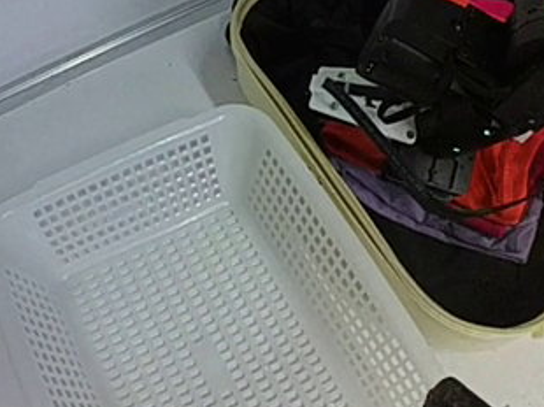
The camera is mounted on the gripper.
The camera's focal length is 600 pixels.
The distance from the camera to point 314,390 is 50.1 cm.
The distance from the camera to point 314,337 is 52.2 cm.
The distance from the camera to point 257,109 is 55.0 cm.
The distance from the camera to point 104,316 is 52.1 cm.
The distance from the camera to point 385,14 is 36.4 cm.
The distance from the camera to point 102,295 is 53.1 cm.
